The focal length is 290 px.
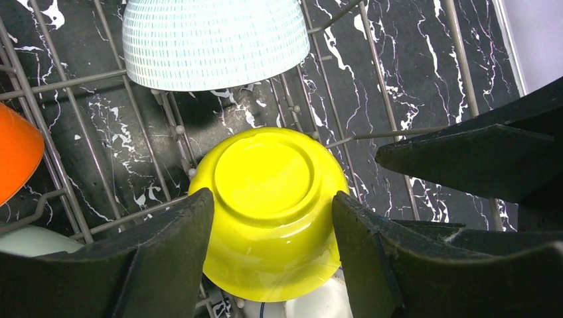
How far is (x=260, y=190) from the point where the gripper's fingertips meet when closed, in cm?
0.7

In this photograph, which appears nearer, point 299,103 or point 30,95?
point 30,95

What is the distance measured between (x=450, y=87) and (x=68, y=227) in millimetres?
467

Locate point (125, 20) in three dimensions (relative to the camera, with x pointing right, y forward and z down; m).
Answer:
(-0.074, 0.140, -0.069)

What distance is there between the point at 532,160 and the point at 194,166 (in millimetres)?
242

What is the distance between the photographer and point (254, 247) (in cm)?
14.1

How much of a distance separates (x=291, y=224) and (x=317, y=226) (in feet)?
0.05

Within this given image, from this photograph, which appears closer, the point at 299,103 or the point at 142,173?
the point at 142,173

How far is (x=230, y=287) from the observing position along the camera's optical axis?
0.16 metres

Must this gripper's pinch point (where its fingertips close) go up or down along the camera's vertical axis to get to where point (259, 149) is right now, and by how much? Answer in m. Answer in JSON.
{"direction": "up", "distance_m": 0.025}

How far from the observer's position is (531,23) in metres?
0.45

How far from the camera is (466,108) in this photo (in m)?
0.40

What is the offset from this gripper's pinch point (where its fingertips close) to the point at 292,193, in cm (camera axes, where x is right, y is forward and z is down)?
(1.1, 0.1, -0.1)

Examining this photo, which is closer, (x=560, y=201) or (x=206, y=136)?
(x=560, y=201)

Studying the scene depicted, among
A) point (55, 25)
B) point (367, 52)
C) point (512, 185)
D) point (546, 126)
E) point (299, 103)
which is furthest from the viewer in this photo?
point (367, 52)

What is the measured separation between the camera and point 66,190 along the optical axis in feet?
0.66

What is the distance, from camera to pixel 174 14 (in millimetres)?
127

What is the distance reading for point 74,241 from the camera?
188mm

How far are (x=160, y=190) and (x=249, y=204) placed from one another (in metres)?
0.15

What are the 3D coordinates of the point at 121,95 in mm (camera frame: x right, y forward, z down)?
(-136, 250, -58)

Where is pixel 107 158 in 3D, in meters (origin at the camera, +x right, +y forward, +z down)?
(-0.146, 0.247, -0.003)

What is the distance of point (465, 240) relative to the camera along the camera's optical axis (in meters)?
0.10

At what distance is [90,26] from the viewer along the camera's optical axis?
241 millimetres

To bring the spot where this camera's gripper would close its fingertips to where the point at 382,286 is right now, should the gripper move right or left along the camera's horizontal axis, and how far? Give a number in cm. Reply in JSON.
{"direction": "right", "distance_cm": 3.2}

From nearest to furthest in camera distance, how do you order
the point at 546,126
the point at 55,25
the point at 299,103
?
the point at 546,126 < the point at 55,25 < the point at 299,103

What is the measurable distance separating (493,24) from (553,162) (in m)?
0.41

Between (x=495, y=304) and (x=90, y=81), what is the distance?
0.891 feet
